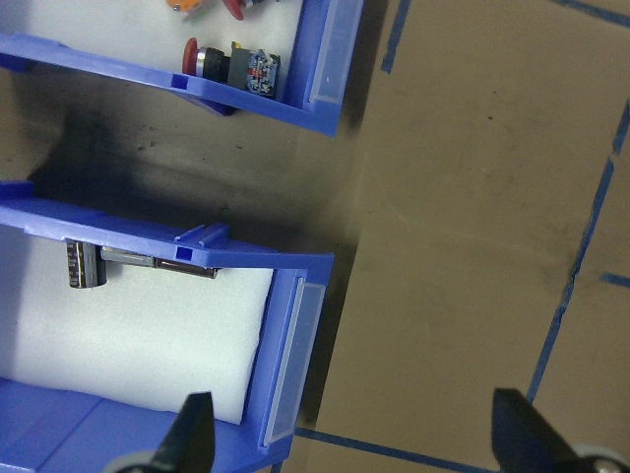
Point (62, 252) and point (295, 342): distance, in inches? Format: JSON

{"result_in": 8.9}

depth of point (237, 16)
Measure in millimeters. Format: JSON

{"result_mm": 384}

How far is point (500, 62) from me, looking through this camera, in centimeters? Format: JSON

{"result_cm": 41.4}

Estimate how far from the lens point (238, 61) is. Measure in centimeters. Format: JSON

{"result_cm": 37.4}

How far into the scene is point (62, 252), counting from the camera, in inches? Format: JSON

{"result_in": 16.2}

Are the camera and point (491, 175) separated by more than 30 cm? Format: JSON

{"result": true}

